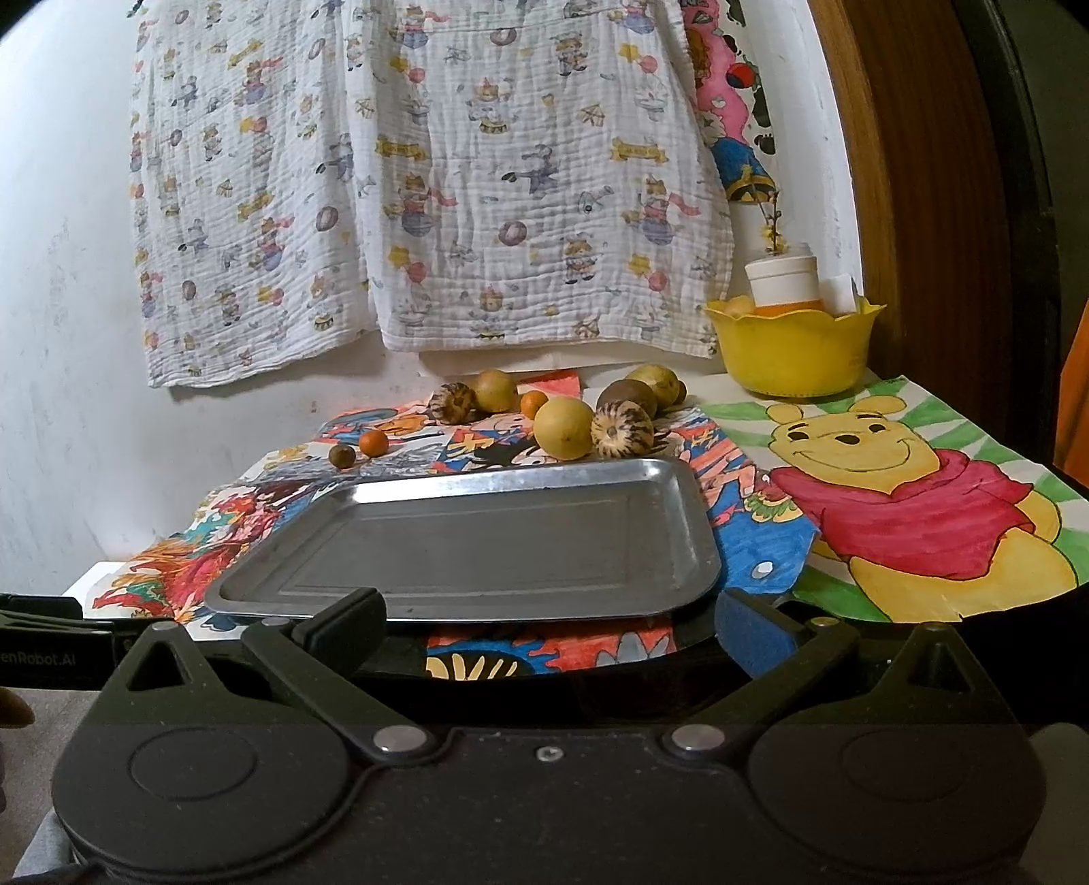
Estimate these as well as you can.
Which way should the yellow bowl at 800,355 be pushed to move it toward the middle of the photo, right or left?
Left
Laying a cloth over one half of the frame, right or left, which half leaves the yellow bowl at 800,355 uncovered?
Left
